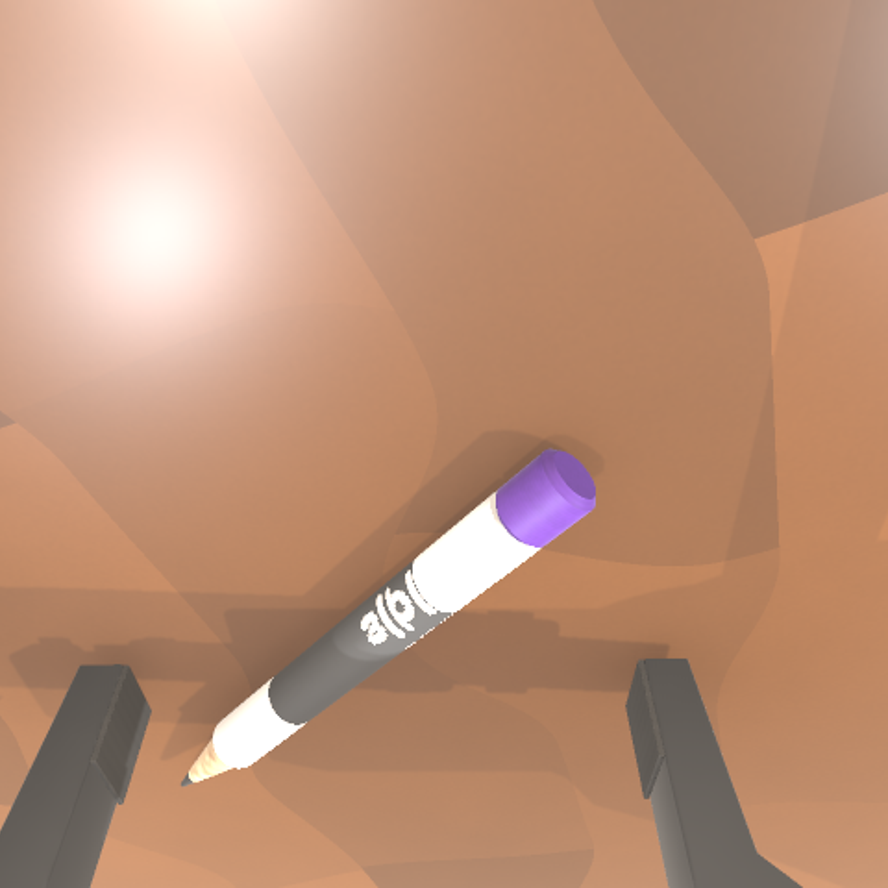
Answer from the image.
side-to-side offset of the pen near column 406, row 607 from fingertips
Reply in plain English.
Answer:
I need to move sideways to line up with the pen near column 406, row 607, and the move is 0.4 cm to the right.
the depth at the pen near column 406, row 607? Reply in plain English.
Answer:
The pen near column 406, row 607 sits 9.9 cm from the camera.
